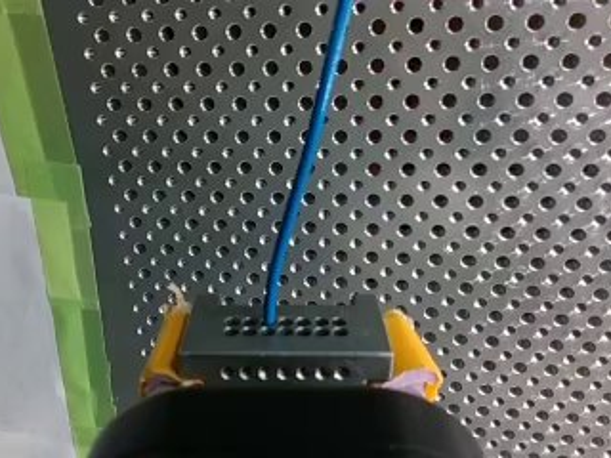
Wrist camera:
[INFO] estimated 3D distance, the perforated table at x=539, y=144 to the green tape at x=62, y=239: 12.5in
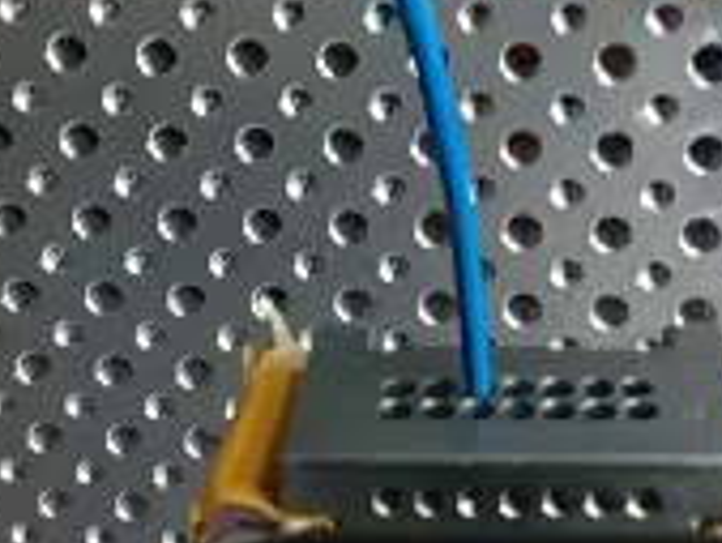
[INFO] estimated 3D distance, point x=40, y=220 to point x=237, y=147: 2.0in
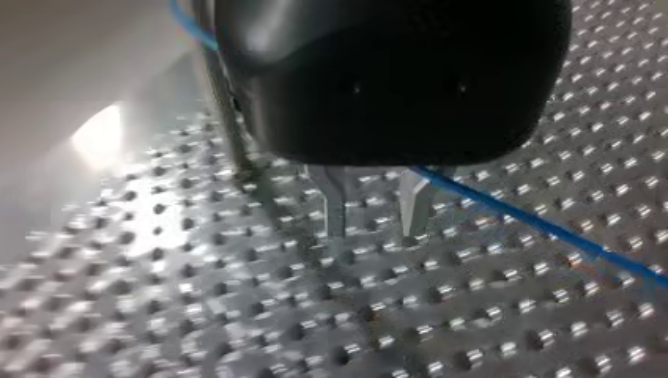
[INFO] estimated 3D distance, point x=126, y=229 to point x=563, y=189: 8.3in
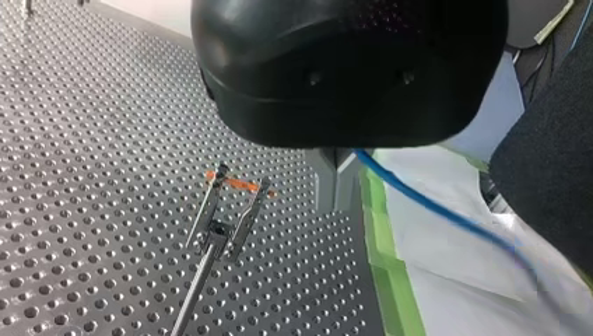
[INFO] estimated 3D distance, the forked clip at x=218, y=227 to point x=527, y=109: 31.9in
